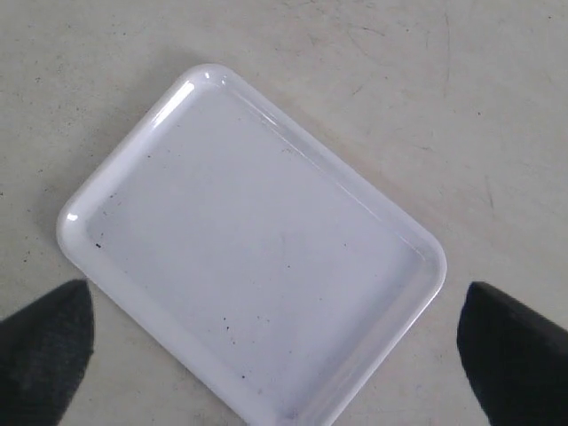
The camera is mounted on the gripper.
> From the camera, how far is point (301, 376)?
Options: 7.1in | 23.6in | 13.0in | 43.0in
13.0in
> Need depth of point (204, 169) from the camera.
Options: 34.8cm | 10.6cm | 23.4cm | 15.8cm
34.8cm
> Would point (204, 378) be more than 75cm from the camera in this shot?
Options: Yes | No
No
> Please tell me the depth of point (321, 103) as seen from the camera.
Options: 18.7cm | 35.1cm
35.1cm
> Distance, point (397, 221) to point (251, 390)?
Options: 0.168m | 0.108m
0.168m
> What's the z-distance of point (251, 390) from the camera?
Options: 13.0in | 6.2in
13.0in
